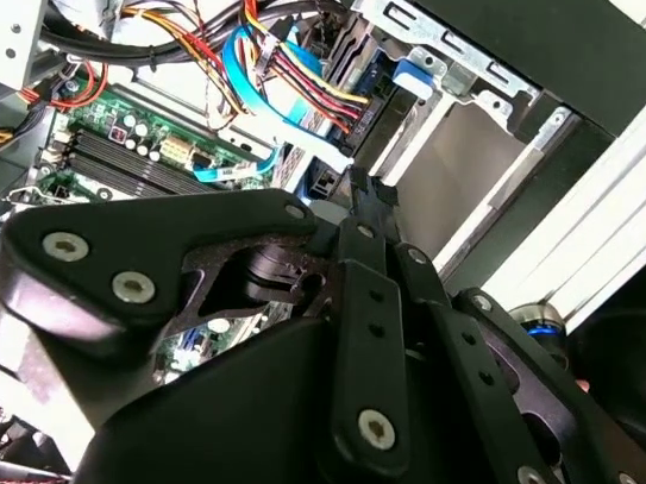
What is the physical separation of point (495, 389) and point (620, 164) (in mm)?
392

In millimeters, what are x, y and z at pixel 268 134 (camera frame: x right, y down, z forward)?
(-42, -83, 363)

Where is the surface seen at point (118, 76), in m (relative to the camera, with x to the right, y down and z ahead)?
(-0.144, -0.116, 0.329)

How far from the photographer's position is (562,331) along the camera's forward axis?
0.462m

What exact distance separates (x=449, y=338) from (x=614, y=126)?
15.1 cm

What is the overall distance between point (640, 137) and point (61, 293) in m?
0.444

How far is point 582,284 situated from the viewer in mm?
461

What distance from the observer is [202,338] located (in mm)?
459

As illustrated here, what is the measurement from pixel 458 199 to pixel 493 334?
0.172 meters

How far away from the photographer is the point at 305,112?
0.906 feet

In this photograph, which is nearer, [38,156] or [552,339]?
[38,156]

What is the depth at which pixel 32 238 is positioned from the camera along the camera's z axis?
2.73 inches

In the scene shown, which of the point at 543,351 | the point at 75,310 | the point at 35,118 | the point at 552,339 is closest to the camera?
the point at 75,310

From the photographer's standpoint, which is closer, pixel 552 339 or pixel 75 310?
pixel 75 310

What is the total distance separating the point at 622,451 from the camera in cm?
8.9

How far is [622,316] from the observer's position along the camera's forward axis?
0.480 metres

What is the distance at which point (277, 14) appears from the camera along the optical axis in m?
0.256

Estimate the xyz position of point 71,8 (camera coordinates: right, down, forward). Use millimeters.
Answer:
(-142, -132, 263)

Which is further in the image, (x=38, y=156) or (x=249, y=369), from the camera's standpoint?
(x=38, y=156)

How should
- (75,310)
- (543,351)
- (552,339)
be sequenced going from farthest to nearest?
(552,339)
(543,351)
(75,310)

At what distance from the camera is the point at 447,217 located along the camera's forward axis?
0.908ft

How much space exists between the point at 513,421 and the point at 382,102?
0.147 metres

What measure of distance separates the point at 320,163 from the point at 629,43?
13.4cm
